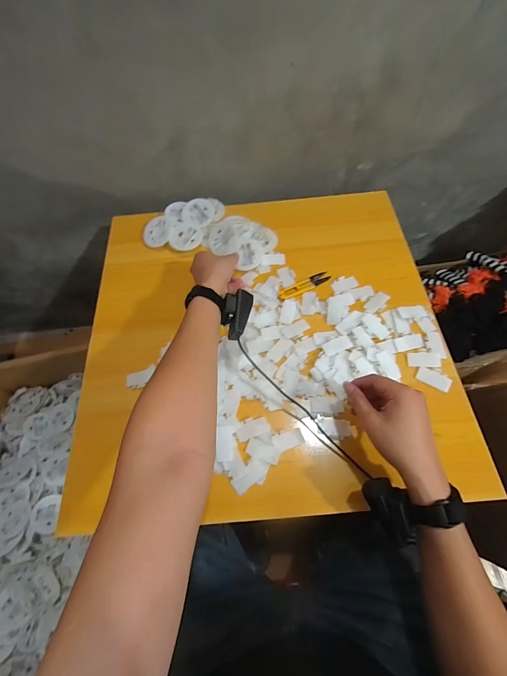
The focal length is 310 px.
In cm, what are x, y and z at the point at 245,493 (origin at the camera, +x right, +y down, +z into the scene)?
(-1.1, 21.0, 41.5)

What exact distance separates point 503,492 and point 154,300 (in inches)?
23.79

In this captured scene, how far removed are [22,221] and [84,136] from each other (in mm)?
325

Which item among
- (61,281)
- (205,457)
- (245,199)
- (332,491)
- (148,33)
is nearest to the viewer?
(205,457)

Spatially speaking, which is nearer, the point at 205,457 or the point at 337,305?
the point at 205,457

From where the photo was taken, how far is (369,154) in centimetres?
64.1

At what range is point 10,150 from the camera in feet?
1.976

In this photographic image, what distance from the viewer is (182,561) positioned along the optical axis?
22.2cm

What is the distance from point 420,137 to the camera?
0.622 meters

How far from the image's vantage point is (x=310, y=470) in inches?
16.65

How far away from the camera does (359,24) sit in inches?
18.44

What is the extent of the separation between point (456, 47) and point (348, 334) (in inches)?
19.38

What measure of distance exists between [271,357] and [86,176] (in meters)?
0.543

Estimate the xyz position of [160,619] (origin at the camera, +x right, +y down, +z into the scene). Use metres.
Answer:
(-0.057, 0.174, 0.190)

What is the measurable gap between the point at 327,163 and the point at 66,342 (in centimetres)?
106.1

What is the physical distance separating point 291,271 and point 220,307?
0.681 feet

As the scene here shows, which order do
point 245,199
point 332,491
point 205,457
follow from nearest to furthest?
point 205,457 < point 332,491 < point 245,199

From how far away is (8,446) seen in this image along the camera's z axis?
769 mm

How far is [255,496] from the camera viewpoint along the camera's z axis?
1.360 feet

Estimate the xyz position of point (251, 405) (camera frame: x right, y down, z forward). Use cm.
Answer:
(-0.4, 10.3, 46.8)

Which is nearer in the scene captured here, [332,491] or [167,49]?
[332,491]

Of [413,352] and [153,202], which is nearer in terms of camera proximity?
[413,352]

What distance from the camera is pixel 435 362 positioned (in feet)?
1.572
